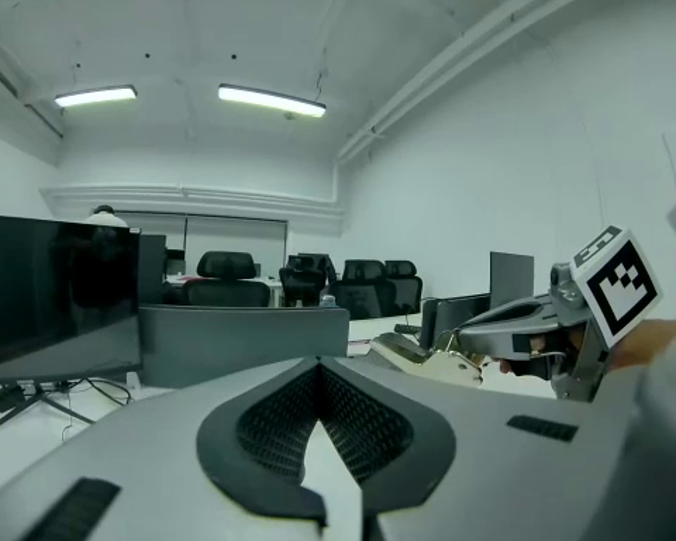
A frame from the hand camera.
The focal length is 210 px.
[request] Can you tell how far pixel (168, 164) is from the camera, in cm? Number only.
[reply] 241.5
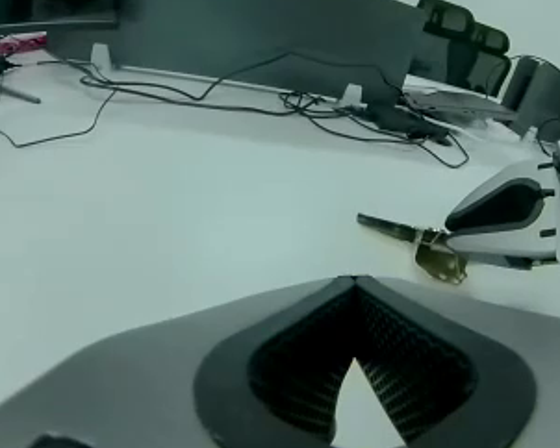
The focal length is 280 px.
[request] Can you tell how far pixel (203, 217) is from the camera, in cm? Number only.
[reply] 28.7
